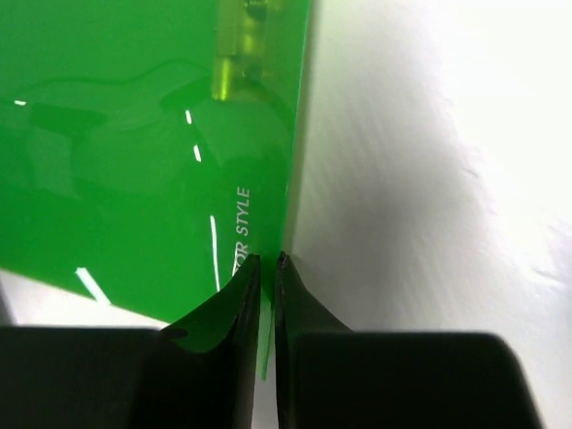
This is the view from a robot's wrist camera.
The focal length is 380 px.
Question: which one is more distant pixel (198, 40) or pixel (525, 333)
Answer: Pixel (198, 40).

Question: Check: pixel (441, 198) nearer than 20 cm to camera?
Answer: Yes.

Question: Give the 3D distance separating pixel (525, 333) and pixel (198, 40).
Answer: 15.7 cm.

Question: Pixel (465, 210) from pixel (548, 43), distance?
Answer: 5.4 cm.

